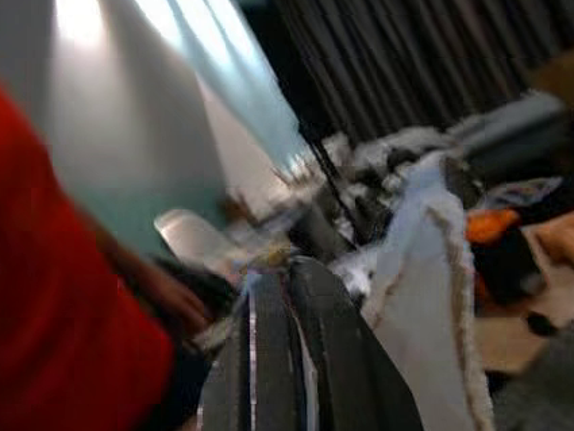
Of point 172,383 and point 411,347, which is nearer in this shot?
point 411,347

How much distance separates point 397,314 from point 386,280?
0.45 inches

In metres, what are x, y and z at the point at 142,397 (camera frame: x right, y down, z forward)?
(-0.226, 0.284, 0.848)

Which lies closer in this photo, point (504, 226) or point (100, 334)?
point (504, 226)

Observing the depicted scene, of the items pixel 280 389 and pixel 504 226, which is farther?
pixel 504 226

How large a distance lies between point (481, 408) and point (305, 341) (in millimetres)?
33

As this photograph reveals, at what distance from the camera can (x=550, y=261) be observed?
627 millimetres

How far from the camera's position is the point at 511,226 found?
0.57 metres

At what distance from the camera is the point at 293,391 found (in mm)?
72

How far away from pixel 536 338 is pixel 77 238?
628 millimetres

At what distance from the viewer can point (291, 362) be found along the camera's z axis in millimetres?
77

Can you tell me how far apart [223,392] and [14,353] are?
728 mm

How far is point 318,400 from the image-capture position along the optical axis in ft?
0.23

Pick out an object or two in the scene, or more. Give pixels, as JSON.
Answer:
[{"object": "wall", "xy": [127, 7]}]

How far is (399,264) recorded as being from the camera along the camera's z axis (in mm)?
127

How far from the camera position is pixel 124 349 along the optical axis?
84.1 cm

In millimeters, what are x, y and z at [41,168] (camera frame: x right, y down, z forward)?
(-365, -71, 788)

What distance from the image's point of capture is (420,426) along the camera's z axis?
72 millimetres
